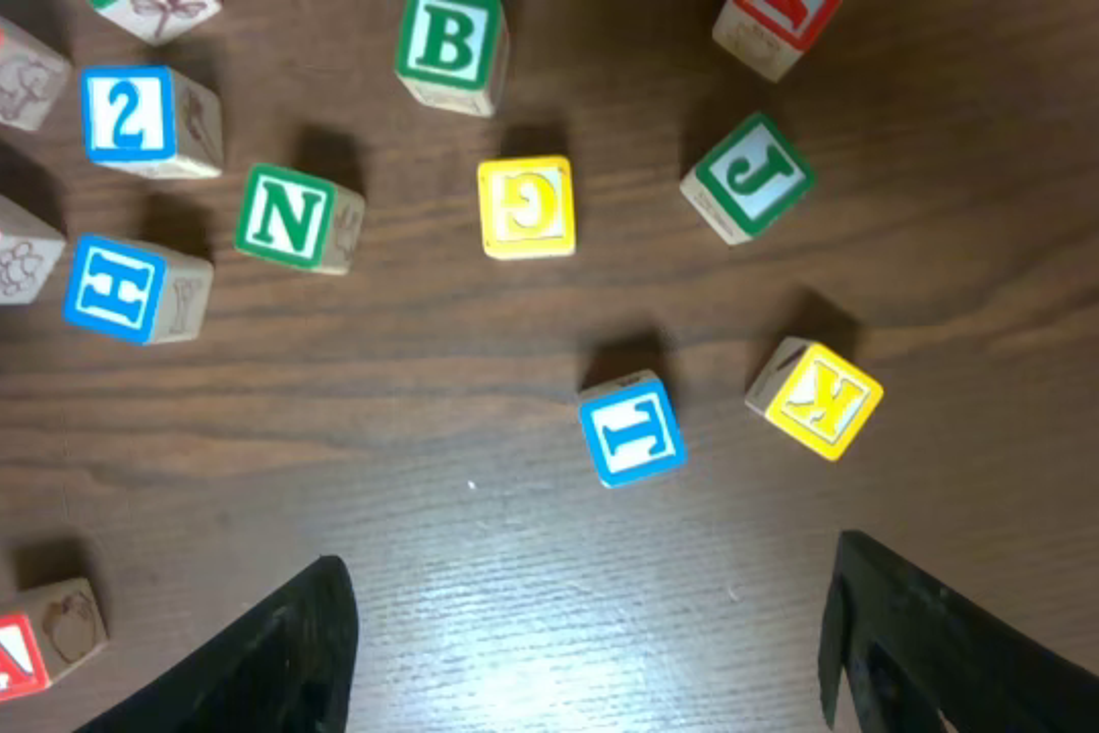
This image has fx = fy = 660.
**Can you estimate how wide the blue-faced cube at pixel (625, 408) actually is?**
Probably around 2.9 centimetres.

